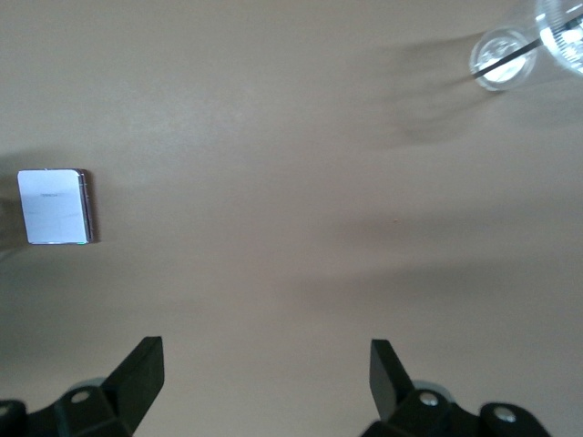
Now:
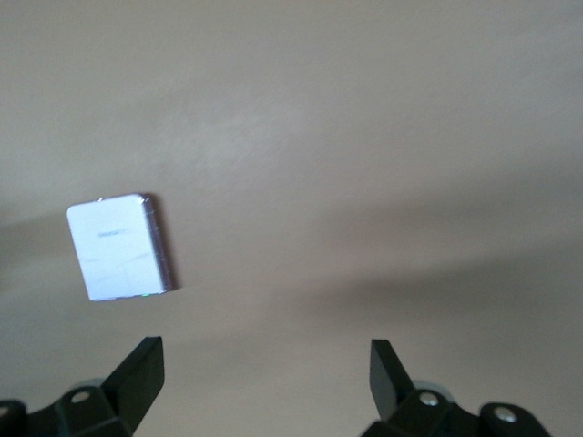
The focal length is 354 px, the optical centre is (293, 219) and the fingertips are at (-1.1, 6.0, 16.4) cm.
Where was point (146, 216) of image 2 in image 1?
[80, 186]
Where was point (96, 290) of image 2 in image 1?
[34, 236]
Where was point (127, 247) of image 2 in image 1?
[63, 207]
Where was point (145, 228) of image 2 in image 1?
[78, 195]
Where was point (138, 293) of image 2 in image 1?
[67, 241]
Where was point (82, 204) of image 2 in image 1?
[30, 170]
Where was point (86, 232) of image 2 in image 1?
[31, 191]
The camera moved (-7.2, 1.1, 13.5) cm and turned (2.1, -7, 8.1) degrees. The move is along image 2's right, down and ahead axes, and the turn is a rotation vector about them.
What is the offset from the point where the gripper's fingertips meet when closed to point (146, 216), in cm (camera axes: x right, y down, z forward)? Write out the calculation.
Match in image 1: (80, 186)
Lens distortion: small, but there's too little parallax to triangulate reliably
Depth by eye: about 28.6 cm
Right of the camera = (x - centre x) * depth / focal length = (146 - 293) * 28.6 / 354 = -11.9 cm
Down from the camera = (y - centre y) * depth / focal length = (216 - 219) * 28.6 / 354 = -0.2 cm
From the fingertips = (right, down, depth) - fingertips = (-11.9, -0.2, 28.6) - (-1.1, 6.0, 16.4) = (-10.8, -6.2, 12.2) cm
Between the fingers? no
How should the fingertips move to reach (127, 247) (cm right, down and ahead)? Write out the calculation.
Match in image 1: (63, 207)
Lens distortion: small
With the camera's turn undone = (63, 207) rotated by (-2.1, 7, -8.1) degrees = (121, 248)
Disparity in x = 121 - 127 = -6 px, too small to triangulate
Depth by eye: about 29.1 cm
Right of the camera = (x - centre x) * depth / focal length = (127 - 293) * 29.1 / 354 = -13.6 cm
Down from the camera = (y - centre y) * depth / focal length = (247 - 219) * 29.1 / 354 = 2.3 cm
From the fingertips = (right, down, depth) - fingertips = (-13.6, 2.3, 29.1) - (-1.1, 6.0, 16.4) = (-12.5, -3.7, 12.7) cm
Between the fingers? no
